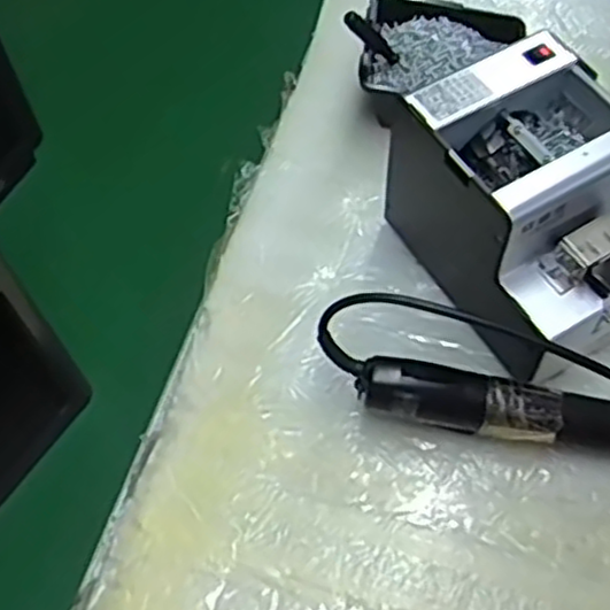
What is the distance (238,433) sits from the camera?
0.57 meters

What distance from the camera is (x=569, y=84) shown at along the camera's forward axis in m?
0.56

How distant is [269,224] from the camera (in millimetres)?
667

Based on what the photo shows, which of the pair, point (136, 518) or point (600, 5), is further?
point (600, 5)

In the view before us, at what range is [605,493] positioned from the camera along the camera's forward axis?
0.54 m

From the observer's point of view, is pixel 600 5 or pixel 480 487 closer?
pixel 480 487

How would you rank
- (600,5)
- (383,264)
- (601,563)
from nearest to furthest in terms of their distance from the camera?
(601,563), (383,264), (600,5)

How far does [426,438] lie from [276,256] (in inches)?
7.53

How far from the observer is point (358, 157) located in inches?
27.62

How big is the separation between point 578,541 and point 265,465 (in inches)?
8.24

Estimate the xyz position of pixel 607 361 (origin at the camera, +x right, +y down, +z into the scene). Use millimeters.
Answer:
(218, 41, 582)

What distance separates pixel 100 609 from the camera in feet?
1.68

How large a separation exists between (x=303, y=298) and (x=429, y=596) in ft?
0.77

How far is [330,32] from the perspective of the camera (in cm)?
76.8

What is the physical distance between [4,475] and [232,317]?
19.3 cm

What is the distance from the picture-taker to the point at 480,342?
1.926 ft

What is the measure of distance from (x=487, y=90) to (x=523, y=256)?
11.4 centimetres

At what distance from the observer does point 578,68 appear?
54.7 centimetres

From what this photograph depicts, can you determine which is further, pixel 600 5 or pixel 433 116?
pixel 600 5

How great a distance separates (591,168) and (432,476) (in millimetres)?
226

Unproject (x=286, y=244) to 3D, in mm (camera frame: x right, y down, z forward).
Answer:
(-15, -49, 656)

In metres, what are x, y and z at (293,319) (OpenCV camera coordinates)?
(-0.009, 0.011, 0.611)

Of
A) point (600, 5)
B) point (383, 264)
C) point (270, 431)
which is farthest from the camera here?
point (600, 5)
